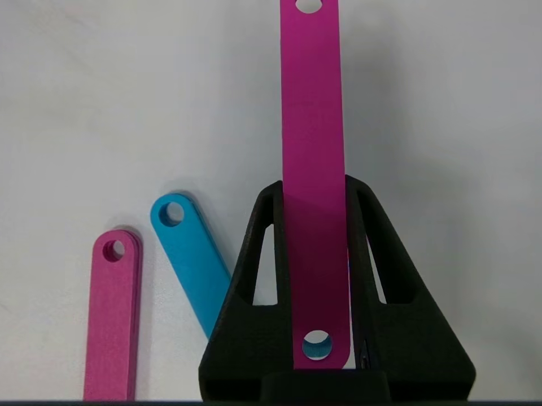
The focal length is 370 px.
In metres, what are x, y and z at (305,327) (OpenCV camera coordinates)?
(0.011, 0.040, 0.117)

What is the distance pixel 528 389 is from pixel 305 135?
13.6 cm

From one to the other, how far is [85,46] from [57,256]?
3.71 inches

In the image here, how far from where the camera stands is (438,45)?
6.20 inches

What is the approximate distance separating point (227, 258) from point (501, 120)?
5.14 inches

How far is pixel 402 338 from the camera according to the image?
0.074 meters

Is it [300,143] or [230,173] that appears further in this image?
[230,173]

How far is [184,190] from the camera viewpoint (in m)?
0.159

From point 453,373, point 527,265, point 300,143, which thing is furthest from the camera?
point 527,265

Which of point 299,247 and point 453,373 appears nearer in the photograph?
point 453,373

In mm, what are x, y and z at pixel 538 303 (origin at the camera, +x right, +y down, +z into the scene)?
(109, 41, 145)

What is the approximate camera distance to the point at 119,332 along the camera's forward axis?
149 millimetres

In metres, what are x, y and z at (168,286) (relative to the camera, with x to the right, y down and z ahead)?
(-0.043, 0.035, 0.156)

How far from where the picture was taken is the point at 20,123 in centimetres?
16.7

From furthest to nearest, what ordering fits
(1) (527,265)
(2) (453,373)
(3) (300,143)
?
(1) (527,265) → (3) (300,143) → (2) (453,373)

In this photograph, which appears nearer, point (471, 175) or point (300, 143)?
point (300, 143)

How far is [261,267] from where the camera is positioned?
15.4cm

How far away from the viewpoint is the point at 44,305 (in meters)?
0.159

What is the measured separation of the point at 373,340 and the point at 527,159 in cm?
12.4

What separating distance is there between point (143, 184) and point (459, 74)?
145mm

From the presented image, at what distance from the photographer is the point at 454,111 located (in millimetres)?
155

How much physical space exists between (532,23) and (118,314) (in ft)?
0.704

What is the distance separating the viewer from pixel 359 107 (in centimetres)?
15.7
